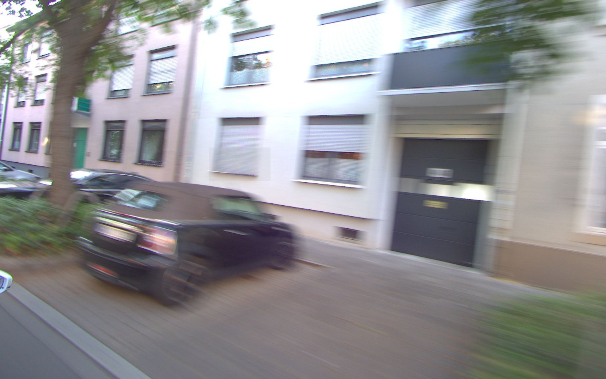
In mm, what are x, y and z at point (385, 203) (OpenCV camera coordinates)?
(2227, 140, 8539)

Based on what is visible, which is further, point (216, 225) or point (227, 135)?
point (227, 135)

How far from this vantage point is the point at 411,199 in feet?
27.7

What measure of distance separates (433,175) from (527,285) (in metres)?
3.13

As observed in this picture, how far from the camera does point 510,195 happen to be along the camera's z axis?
6.77 meters

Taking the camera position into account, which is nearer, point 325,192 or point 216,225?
point 216,225

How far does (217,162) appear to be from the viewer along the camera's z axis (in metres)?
11.5

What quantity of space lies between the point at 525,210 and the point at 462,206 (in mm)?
1389

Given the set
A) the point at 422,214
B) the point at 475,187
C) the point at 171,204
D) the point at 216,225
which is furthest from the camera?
the point at 422,214

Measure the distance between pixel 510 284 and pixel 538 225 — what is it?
132cm

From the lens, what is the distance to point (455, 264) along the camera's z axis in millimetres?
7790

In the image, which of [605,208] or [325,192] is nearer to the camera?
[605,208]

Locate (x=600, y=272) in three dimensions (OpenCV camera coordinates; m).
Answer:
(5.61, 1.36, 5.90)

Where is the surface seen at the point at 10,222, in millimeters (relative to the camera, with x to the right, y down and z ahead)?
(-4308, 347, 4559)

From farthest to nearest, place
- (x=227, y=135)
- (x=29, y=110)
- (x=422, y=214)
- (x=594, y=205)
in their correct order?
(x=29, y=110) → (x=227, y=135) → (x=422, y=214) → (x=594, y=205)

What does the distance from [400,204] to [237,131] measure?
609 cm

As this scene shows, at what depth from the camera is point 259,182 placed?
33.7 ft

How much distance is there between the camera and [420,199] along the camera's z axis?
8.33m

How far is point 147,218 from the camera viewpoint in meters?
3.62

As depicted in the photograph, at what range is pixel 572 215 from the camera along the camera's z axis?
6.21m

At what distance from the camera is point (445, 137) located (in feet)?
26.1

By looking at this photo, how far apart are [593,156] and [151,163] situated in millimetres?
14524

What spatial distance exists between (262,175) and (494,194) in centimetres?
658
